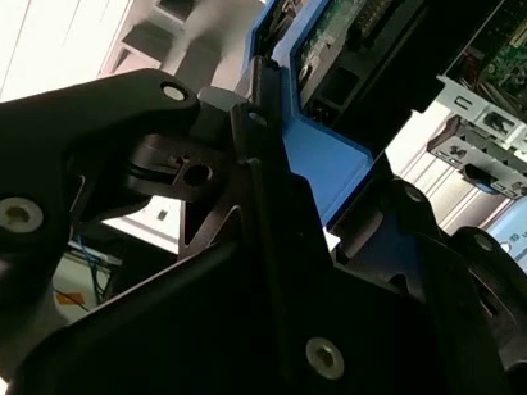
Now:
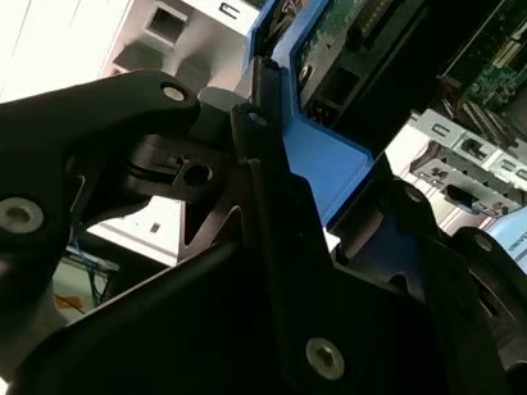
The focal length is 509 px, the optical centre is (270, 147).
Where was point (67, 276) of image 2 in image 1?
[69, 271]
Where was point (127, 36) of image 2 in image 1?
[136, 14]
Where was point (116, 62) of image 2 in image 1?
[124, 41]
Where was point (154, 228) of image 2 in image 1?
[161, 216]
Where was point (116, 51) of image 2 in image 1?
[124, 30]
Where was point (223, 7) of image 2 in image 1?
out of view
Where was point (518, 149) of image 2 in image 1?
out of view
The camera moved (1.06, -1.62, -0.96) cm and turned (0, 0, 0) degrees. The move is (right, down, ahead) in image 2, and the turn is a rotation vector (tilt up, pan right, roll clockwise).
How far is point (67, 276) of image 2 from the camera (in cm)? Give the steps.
In image 1: (69, 271)
Lens distortion: small
Corrected for the turn = (69, 271) rotated by (0, 0, 0) degrees = (69, 271)
Shift in y = 271 - 276 = -5 px, too small to triangulate
Depth ≈ 156.0 cm
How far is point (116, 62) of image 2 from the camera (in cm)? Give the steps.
In image 1: (124, 41)
Lens distortion: small
Corrected for the turn = (124, 41) rotated by (0, 0, 0) degrees = (124, 41)
Shift in y = 41 - 62 = -21 px
Pixels from centre = 41 - 147 = -106 px
Depth = (focal length × move down - pixels from centre × move ahead) / shift = (509 × (-1.62) - (-106) × (-0.96)) / (-21) = (-824.58 - 101.76) / (-21) = -926.34 / (-21) = 44.1 cm
